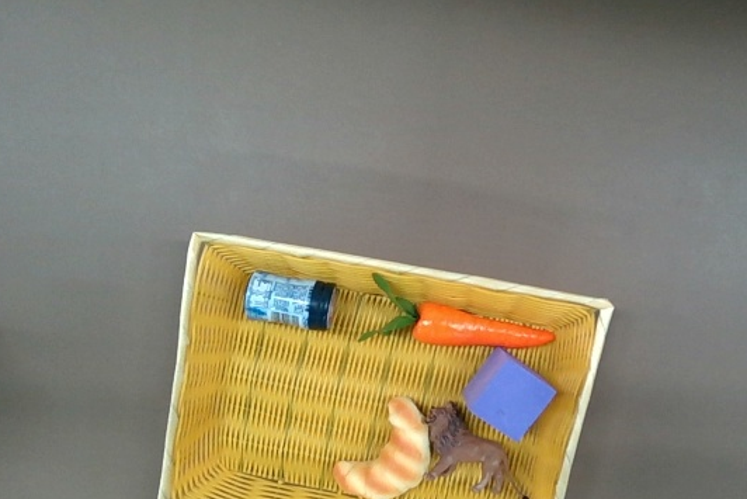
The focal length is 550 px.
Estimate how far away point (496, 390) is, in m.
0.508
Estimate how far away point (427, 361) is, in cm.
56.5
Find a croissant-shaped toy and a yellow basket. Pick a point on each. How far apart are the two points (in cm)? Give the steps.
Croissant-shaped toy: at (382, 478), depth: about 54.4 cm
Yellow basket: at (275, 401), depth: about 57.0 cm
Difference in the image plane: about 13.6 cm
Depth difference = 57.0 - 54.4 = 2.6 cm
Distance = sqrt(difference in the image plane^2 + depth difference^2) = sqrt(13.6^2 + 2.6^2) = 13.8 cm
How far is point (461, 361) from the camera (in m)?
0.565
